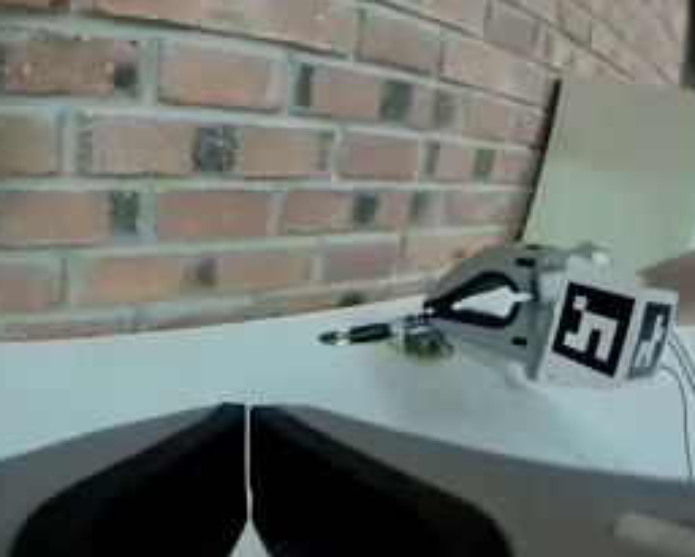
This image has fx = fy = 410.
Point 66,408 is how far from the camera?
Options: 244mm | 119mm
244mm
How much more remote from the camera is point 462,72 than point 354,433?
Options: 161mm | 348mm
348mm
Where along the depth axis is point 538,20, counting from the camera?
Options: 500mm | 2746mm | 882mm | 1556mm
500mm
